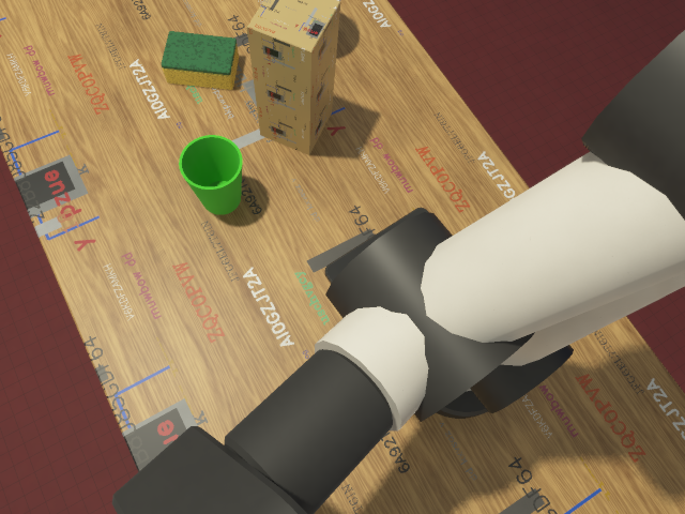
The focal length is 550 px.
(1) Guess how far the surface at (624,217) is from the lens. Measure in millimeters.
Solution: roughly 239 mm
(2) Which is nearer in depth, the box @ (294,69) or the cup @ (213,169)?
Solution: the box
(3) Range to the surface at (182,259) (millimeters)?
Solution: roughly 659 mm
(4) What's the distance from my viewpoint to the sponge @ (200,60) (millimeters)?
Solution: roughly 720 mm
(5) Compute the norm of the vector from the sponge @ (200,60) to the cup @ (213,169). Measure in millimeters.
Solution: roughly 159 mm
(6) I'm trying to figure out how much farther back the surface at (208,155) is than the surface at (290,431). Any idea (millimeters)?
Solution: roughly 363 mm
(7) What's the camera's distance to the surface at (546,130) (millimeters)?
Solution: roughly 1804 mm
